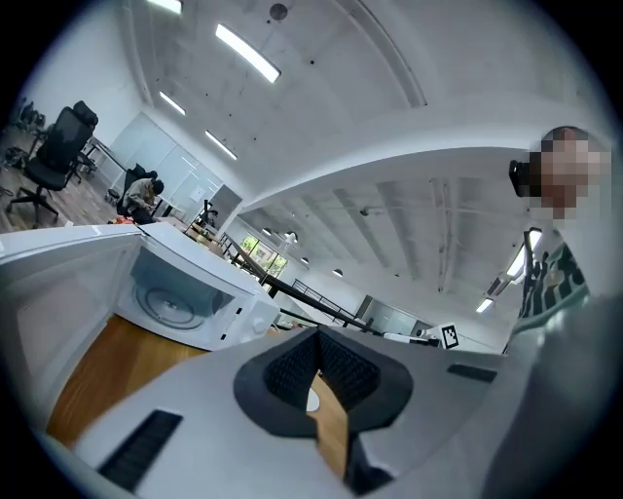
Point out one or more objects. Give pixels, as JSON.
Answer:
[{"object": "turntable", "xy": [168, 304]}]

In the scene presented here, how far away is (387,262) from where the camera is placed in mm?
5406

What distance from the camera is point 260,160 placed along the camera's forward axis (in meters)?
4.349

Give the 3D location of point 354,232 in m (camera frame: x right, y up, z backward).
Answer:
(1.395, 0.657, -4.938)

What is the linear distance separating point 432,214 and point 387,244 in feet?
6.642

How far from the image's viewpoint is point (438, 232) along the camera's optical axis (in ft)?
9.073

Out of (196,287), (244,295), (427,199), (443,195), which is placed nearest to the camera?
(244,295)

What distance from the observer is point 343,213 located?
4470mm

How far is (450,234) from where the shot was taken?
250.6cm

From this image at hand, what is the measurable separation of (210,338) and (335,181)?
5.150 feet

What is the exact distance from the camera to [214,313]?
0.427 metres

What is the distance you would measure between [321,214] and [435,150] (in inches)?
180.38

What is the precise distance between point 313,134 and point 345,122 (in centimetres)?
80.7

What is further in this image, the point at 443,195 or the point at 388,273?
the point at 388,273

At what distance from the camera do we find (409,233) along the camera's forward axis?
346.2cm

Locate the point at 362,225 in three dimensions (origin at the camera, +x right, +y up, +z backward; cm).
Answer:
(150.8, 80.9, -442.9)

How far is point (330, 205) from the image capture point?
4.599 meters

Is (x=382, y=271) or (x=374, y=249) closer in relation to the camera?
(x=374, y=249)
